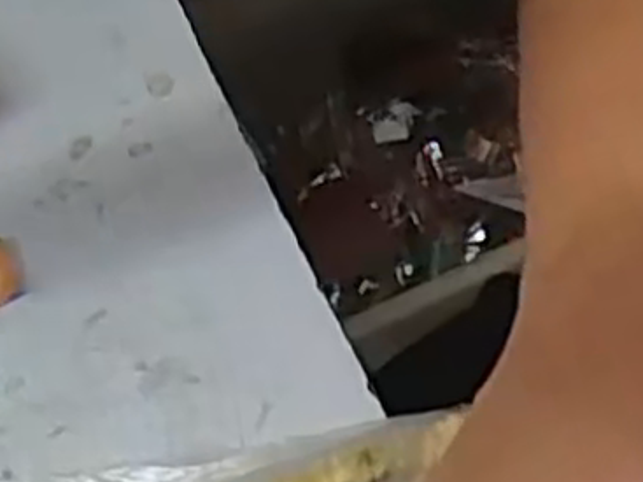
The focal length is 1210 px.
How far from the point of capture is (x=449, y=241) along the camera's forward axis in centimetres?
108.4

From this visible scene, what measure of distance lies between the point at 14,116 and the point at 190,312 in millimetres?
90

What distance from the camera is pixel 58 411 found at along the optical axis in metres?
0.336

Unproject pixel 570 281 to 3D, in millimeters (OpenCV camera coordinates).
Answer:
(42, 7, 211)

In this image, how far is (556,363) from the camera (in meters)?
0.190

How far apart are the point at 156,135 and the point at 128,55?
34 millimetres

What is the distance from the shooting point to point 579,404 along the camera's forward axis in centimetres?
18.2

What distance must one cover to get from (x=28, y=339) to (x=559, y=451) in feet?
0.671

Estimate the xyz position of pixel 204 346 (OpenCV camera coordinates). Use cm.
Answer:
(-3.4, 3.0, 34.8)

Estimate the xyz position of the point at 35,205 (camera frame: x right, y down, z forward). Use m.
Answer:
(-0.087, -0.011, 0.363)

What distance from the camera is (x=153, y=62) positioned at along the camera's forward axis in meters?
0.395

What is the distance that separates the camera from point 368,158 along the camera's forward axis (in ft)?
3.613

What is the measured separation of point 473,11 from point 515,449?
101.2cm

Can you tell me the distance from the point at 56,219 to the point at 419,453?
0.442 feet

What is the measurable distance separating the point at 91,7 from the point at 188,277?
0.359ft

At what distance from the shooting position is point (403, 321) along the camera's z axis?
0.897 meters

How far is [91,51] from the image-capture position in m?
0.399

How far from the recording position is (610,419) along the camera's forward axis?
0.179 metres
